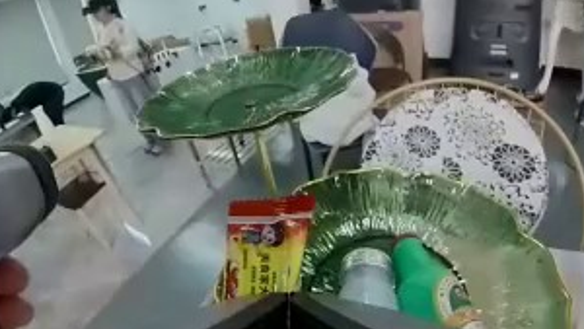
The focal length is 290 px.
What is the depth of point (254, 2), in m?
5.052
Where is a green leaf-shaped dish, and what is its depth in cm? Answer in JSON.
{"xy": [250, 92], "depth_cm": 24.0}
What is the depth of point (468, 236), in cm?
17.9
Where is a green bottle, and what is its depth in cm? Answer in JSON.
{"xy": [431, 292], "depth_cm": 13.1}
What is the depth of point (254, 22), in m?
4.815
